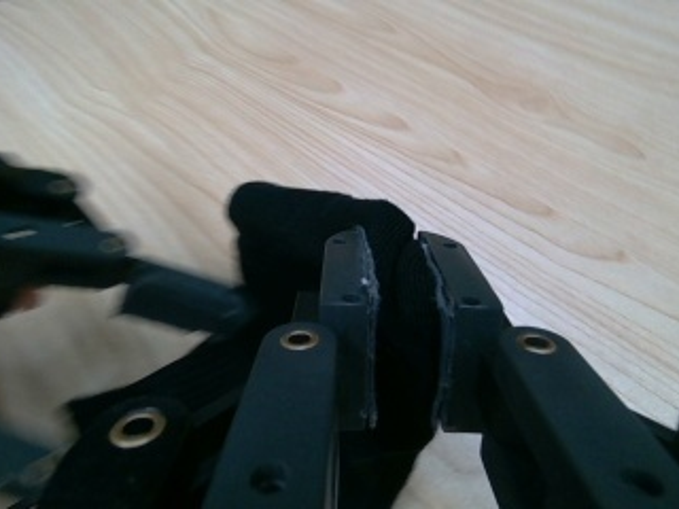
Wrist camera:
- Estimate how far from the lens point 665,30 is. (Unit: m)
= 0.261
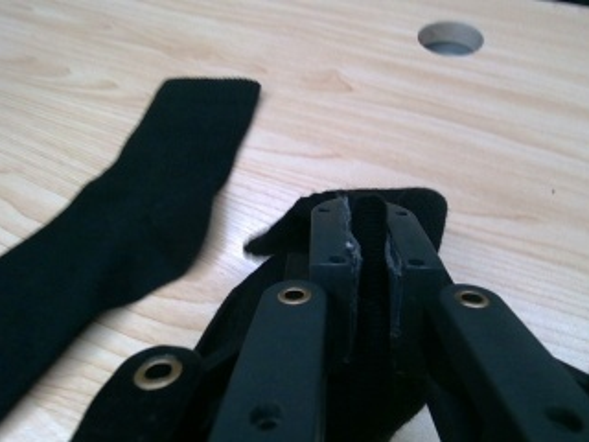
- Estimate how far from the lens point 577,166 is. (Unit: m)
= 0.213
